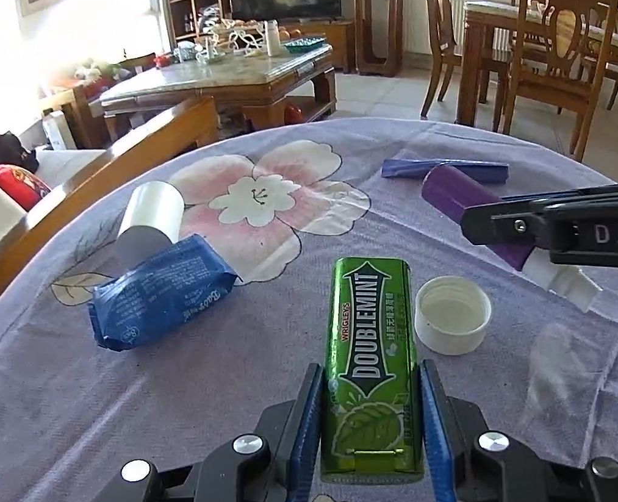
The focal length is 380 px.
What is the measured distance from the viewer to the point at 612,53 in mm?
1213

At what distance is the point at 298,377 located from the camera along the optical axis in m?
0.157

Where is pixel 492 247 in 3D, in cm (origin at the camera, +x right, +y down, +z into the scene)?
(8.6, -0.2, 16.3)

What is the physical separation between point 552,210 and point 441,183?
3.68 inches

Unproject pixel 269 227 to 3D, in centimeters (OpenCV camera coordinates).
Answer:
(-2.6, -1.5, 24.3)

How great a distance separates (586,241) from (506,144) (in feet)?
0.809

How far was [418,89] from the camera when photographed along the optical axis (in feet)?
8.595

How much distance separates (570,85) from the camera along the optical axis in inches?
51.02

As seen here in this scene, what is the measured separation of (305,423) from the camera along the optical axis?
0.273 ft

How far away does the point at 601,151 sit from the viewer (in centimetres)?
180.3

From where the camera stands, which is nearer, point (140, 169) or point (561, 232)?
point (561, 232)

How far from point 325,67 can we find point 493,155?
2.080m

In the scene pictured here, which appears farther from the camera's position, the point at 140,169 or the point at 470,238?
the point at 140,169

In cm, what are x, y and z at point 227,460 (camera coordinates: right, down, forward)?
(-1.8, 4.2, 6.8)

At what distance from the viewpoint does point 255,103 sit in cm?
171.6

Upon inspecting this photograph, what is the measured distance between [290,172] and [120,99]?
2.360 metres

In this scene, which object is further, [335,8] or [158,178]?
[335,8]

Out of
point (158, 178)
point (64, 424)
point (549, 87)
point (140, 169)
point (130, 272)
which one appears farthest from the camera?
point (549, 87)

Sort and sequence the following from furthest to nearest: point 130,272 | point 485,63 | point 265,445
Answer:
point 485,63, point 130,272, point 265,445

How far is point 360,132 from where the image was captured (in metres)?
0.330

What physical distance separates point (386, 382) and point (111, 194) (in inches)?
11.93

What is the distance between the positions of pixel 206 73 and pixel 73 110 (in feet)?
4.246

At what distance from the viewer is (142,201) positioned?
0.221 meters
